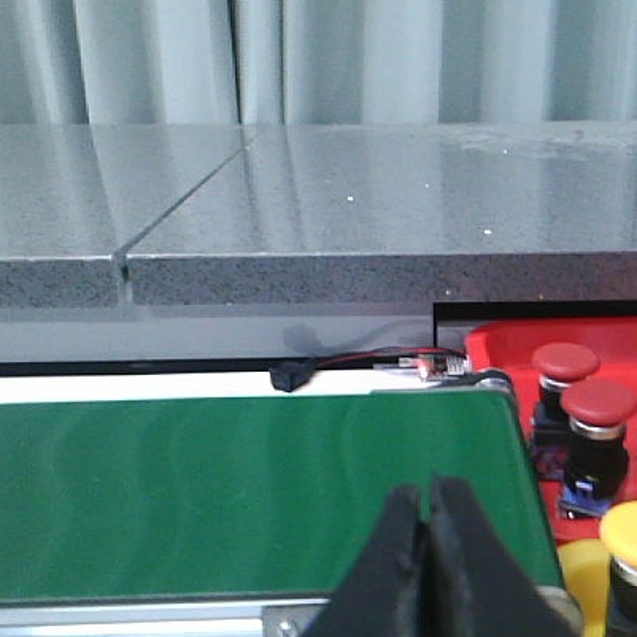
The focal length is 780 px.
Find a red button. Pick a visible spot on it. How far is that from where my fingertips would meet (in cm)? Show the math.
Where the fingertips would meet: at (441, 544), depth ≈ 11.7 cm
Red button: at (596, 402), depth ≈ 39.2 cm
Ahead = object depth - fingertip depth = 39.2 - 11.7 = 27.5 cm
Right of the fingertips ≈ 8.5 cm
Down from the fingertips ≈ 0.5 cm
Total distance = √(ahead² + right² + down²) = √(27.5² + 8.5² + 0.5²) = 28.8 cm
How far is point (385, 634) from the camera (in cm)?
7.5
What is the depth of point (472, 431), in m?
0.381
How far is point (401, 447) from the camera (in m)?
0.371
